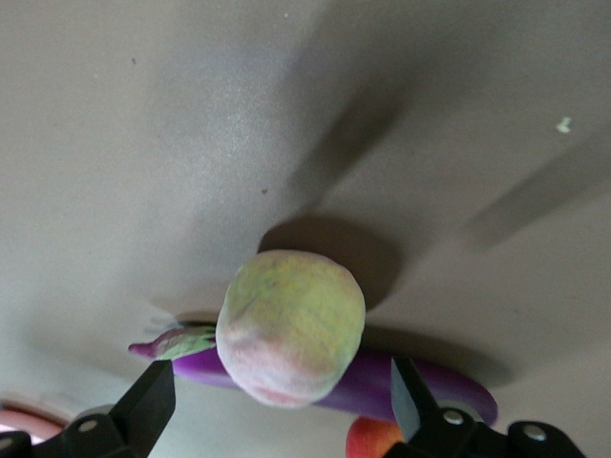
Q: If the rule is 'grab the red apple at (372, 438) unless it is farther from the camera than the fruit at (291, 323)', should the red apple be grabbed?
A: no
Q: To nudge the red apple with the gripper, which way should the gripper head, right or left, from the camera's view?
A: right
